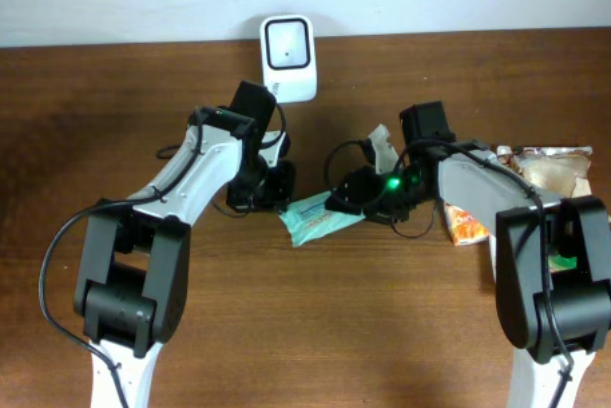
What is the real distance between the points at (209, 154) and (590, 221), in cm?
37.5
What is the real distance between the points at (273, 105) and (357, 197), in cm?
17.7
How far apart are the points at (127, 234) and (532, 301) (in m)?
0.37
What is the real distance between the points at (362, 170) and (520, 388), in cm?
37.1
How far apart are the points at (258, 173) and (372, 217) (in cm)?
18.2
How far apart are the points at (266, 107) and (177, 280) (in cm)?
33.8
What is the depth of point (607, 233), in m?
0.53
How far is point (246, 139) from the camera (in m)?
0.71
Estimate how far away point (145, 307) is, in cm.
56.2
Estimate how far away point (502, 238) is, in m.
0.55
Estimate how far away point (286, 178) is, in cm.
87.0
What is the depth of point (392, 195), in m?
0.85
